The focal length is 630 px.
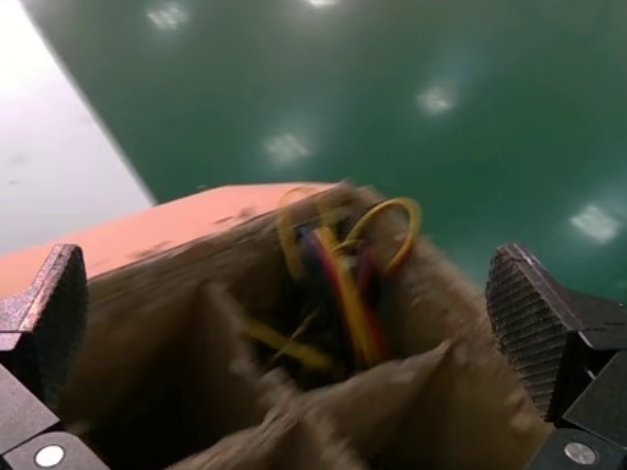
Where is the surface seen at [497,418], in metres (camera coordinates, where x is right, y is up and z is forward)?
(0.090, -0.091, 0.322)

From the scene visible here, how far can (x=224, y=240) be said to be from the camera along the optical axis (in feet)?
1.038

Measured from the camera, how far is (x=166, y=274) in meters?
0.294

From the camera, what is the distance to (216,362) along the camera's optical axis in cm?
31.8

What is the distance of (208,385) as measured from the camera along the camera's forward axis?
0.330 m

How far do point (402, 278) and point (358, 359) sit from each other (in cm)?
5.2

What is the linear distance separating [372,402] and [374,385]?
0.012 meters

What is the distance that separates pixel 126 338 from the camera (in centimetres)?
29.6

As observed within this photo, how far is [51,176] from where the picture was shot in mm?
660

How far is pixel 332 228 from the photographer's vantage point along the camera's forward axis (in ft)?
1.184

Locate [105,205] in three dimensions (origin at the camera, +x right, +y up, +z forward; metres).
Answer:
(-0.223, 0.032, 0.652)

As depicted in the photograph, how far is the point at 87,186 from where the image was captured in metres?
0.663

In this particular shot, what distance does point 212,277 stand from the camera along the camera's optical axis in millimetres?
318

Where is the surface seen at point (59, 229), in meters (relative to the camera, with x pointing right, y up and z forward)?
(-0.258, 0.005, 0.614)
